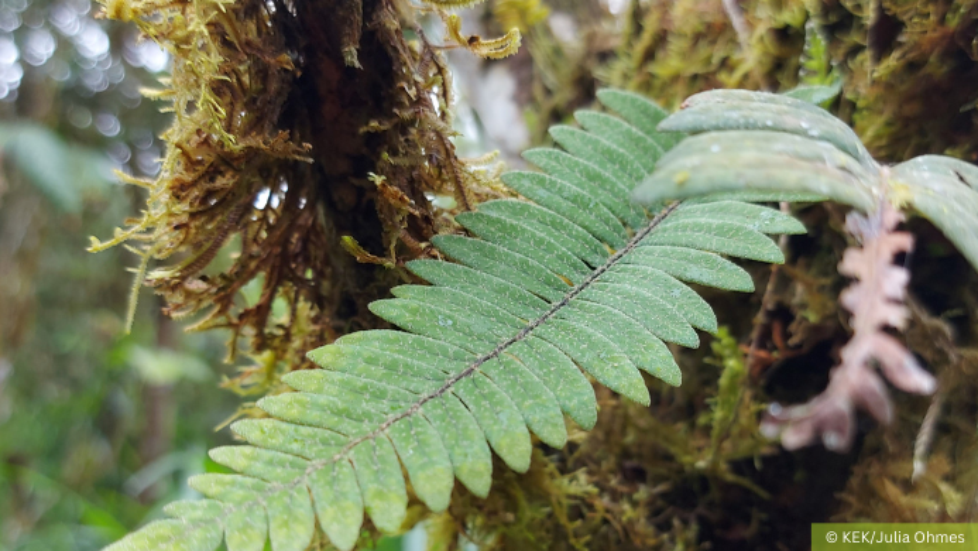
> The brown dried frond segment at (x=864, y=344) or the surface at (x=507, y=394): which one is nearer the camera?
The brown dried frond segment at (x=864, y=344).
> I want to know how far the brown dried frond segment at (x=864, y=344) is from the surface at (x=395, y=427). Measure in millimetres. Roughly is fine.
About 99 mm.
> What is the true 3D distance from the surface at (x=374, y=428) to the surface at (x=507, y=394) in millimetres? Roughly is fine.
About 33 mm.
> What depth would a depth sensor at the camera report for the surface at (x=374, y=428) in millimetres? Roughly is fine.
About 154 mm.
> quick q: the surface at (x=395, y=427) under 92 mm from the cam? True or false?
False.
